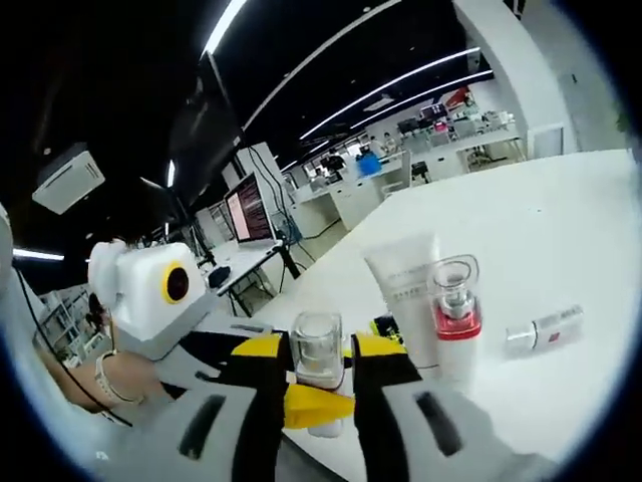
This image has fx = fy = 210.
distance from the red-collared pump bottle at x=455, y=321 to the white tube at x=403, y=296 is roughly 47 millimetres
Seen from the camera, the spot at pixel x=437, y=279 lies at a depth of 128 millimetres.
The spot at pixel x=356, y=118 and the spot at pixel x=196, y=237 sit about 5371 millimetres from each other.
